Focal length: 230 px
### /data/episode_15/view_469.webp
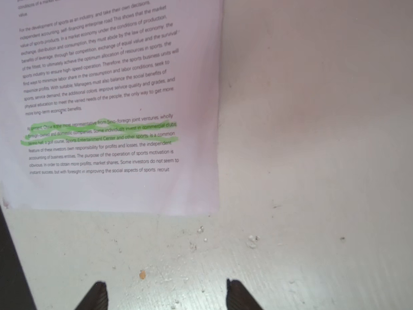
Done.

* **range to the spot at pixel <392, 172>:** 17.0 cm
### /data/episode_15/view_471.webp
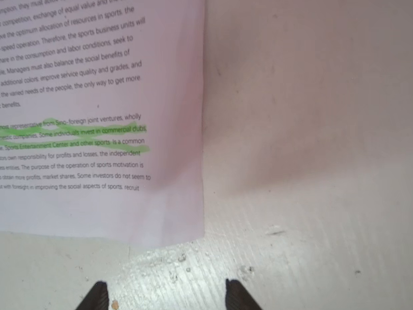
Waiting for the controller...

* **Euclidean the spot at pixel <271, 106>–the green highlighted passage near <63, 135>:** 12.3 cm
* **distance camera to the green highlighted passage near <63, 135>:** 12.9 cm
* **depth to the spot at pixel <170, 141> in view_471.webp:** 12.9 cm
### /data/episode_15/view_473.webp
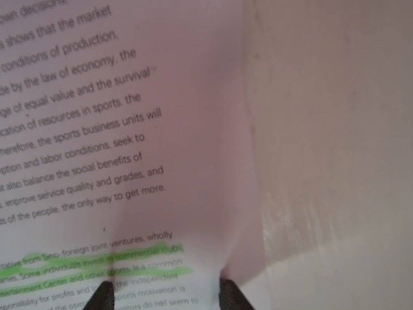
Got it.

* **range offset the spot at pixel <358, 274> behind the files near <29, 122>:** 3.8 cm
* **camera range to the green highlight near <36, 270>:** 8.6 cm
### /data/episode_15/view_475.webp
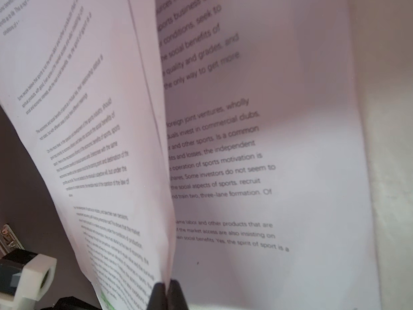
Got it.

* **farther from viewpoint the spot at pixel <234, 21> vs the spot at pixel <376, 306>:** The spot at pixel <376, 306>
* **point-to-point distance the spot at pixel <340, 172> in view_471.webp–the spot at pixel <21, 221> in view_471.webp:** 20.4 cm
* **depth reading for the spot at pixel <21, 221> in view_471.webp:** 13.9 cm
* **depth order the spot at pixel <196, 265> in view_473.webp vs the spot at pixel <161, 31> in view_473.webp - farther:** The spot at pixel <196, 265> in view_473.webp
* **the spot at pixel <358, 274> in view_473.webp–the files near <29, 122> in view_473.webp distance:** 14.3 cm
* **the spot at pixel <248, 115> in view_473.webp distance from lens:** 8.3 cm
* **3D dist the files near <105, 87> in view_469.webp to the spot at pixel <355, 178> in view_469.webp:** 19.5 cm
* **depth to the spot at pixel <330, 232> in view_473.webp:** 10.1 cm
